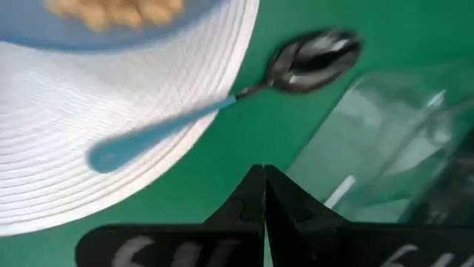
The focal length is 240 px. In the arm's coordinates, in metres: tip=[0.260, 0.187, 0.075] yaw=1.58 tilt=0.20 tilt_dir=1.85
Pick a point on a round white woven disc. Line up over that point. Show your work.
Round white woven disc: pixel (78, 97)
Where the gripper would land: (231, 126)
Offset right in the picture ≈ -0.103 m
Offset up in the picture ≈ 0.026 m
Picture right, in the arm's axes = (cos(yaw), sin(yaw)) = (cos(1.58), sin(1.58)) = (-0.009, 1.000)
Picture up, in the arm's axes = (-sin(yaw), cos(yaw)) = (-1.000, -0.009)
Move = offset right × picture right + offset up × picture up = -0.103 × (-0.009, 1.000) + 0.026 × (-1.000, -0.009) = (-0.025, -0.103) m
Goal = tip + move = (0.260, 0.187) + (-0.025, -0.103) = (0.235, 0.084) m
Length of the move = √((-0.025)² + (-0.103)²) = 0.106 m
Lined up before the move (within 0.02 m)? 0.106 ≥ 0.02, so no
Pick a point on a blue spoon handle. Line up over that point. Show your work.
Blue spoon handle: pixel (112, 153)
Where the gripper would land: (231, 126)
Offset right in the picture ≈ -0.087 m
Offset up in the picture ≈ -0.013 m
Picture right, in the arm's axes = (cos(yaw), sin(yaw)) = (cos(1.58), sin(1.58)) = (-0.009, 1.000)
Picture up, in the arm's axes = (-sin(yaw), cos(yaw)) = (-1.000, -0.009)
Move = offset right × picture right + offset up × picture up = -0.087 × (-0.009, 1.000) + (-0.013) × (-1.000, -0.009) = (0.014, -0.087) m
Goal = tip + move = (0.260, 0.187) + (0.014, -0.087) = (0.274, 0.100) m
Length of the move = √(0.014² + (-0.087)²) = 0.088 m
Lined up before the move (within 0.02 m)? 0.088 ≥ 0.02, so no
